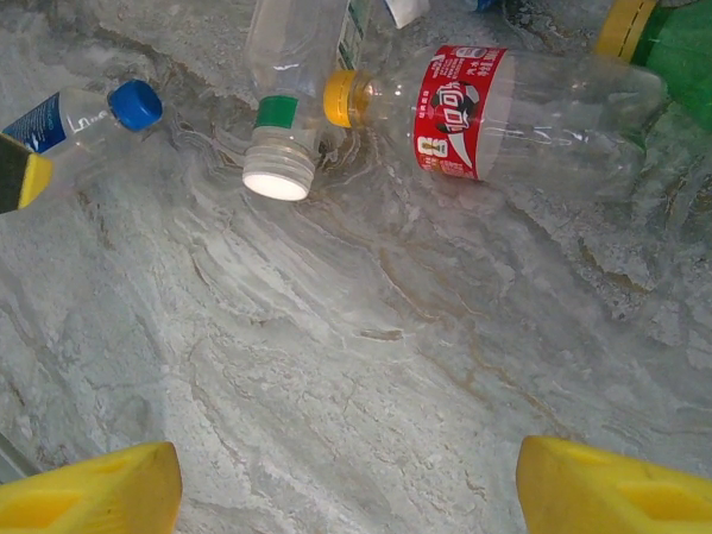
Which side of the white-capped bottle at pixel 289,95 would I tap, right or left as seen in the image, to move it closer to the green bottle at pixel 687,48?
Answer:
left
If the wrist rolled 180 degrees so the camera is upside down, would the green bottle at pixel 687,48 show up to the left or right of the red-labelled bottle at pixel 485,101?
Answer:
left
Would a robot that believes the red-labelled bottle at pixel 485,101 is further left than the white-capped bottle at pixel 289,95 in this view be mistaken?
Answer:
yes
